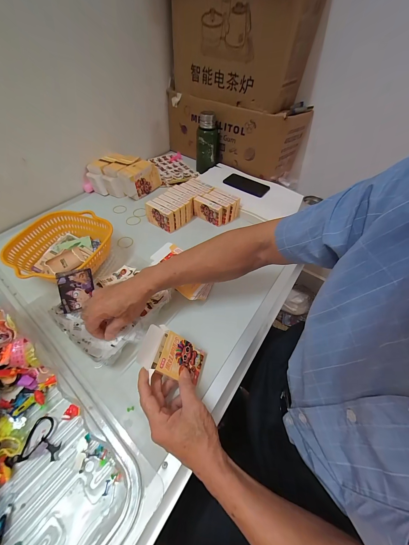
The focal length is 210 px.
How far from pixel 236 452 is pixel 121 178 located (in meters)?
0.812

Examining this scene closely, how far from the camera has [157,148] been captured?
111.9cm

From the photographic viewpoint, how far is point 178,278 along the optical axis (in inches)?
14.84

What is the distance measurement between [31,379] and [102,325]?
134 millimetres

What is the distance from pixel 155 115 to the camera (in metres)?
0.927

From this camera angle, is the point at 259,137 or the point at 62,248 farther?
the point at 259,137

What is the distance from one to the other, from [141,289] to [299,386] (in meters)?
0.288

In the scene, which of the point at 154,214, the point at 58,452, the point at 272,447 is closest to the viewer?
the point at 58,452

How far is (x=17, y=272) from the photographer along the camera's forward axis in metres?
0.426

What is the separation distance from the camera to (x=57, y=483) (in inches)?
11.91

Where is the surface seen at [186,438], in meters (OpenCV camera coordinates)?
(-0.024, 0.220, 0.285)

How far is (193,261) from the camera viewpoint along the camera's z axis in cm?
37.9

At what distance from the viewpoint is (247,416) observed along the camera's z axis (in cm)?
47.6

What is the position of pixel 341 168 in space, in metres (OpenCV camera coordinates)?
(0.767, -0.586, 1.205)

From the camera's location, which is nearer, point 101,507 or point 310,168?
point 101,507

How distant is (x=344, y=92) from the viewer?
0.904 m

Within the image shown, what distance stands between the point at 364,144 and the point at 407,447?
1473 mm

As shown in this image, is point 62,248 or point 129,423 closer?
point 129,423

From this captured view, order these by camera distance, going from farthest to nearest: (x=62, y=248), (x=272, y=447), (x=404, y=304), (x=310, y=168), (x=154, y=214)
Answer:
1. (x=310, y=168)
2. (x=154, y=214)
3. (x=62, y=248)
4. (x=272, y=447)
5. (x=404, y=304)

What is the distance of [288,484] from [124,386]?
1.156 ft

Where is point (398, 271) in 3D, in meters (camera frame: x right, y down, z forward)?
(0.195, -0.001, 0.216)

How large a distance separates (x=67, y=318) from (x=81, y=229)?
269 millimetres

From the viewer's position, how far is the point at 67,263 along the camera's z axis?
52.4cm
